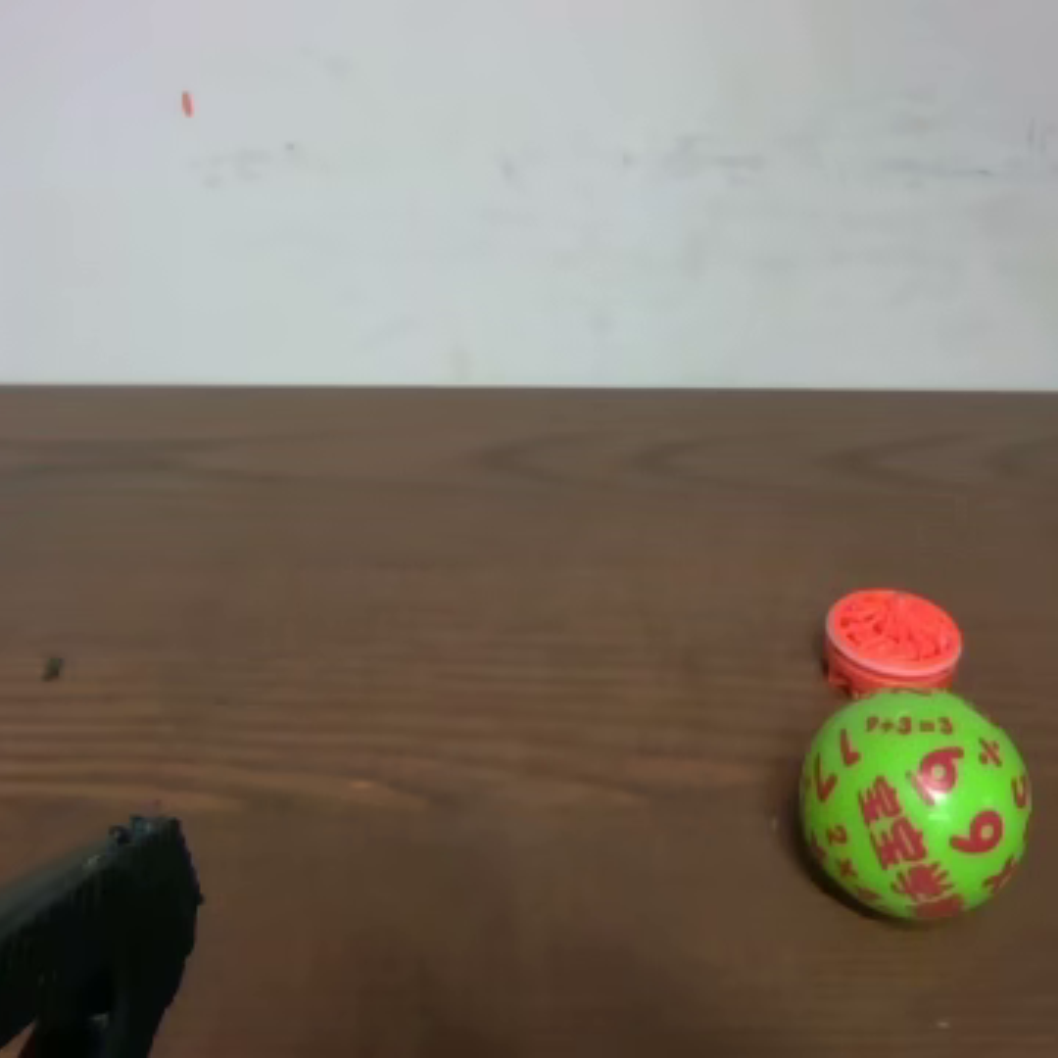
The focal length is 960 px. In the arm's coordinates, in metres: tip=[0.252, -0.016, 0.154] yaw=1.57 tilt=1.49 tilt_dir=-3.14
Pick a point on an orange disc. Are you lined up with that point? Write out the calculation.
Orange disc: at (889, 630)
Where the gripper would land if it went straight down: below the picture
Offset right in the picture: about 0.104 m
Offset up in the picture: about 0.233 m
Picture right, in the arm's axes = (cos(yaw), sin(yaw)) = (cos(1.57), sin(1.57)) = (0.001, 1.000)
Picture up, in the arm's axes = (-sin(yaw), cos(yaw)) = (-1.000, 0.001)
Move = offset right * picture right + offset up * picture up = 0.104 * (0.001, 1.000) + 0.233 * (-1.000, 0.001) = (-0.233, 0.104) m
Goal = tip + move = (0.252, -0.016) + (-0.233, 0.104) = (0.019, 0.088) m
Length of the move = sqrt((-0.233)^2 + 0.104^2) = 0.255 m
Lined up (within 0.02 m)? 0.255 >= 0.02, so no
